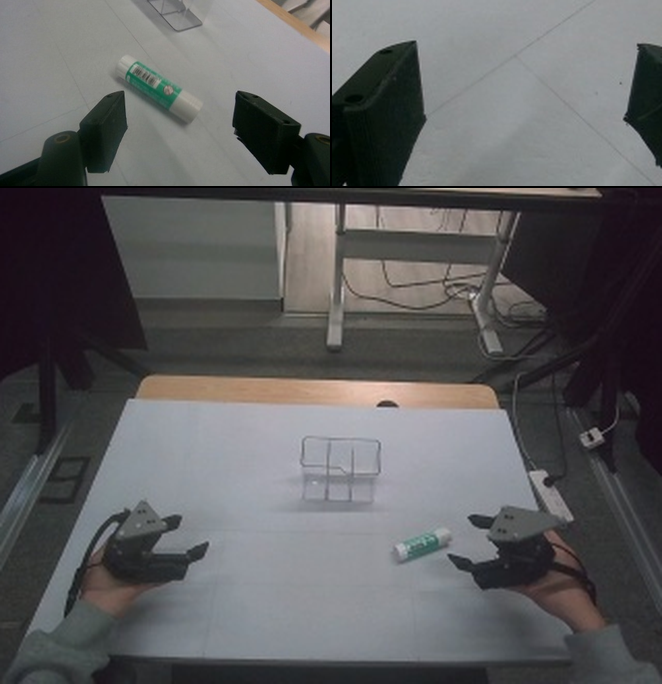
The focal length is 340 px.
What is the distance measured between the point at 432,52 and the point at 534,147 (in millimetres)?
73

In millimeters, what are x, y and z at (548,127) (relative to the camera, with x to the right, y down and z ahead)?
(24, 16, 155)

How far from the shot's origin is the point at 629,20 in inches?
7.35

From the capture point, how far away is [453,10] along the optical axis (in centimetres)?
19.4

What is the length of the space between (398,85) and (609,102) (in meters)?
0.10

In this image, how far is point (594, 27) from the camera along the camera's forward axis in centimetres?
18.5

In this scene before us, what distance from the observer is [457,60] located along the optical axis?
6.91 inches

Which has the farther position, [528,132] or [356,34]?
[356,34]

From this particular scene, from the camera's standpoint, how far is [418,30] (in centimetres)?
18.6

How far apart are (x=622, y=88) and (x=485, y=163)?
0.247 ft

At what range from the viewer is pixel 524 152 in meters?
0.15

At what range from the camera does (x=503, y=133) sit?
15.4 cm

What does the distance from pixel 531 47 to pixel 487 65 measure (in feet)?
0.08

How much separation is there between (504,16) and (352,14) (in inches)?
3.35

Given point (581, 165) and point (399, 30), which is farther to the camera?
point (399, 30)

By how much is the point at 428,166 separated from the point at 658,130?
0.09 meters

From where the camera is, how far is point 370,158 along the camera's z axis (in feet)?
0.26

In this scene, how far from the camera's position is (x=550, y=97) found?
16.2 cm

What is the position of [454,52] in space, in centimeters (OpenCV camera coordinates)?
(-2.2, -2.1, 17.8)

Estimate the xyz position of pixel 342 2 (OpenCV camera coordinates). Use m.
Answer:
(-0.089, -0.052, 0.198)
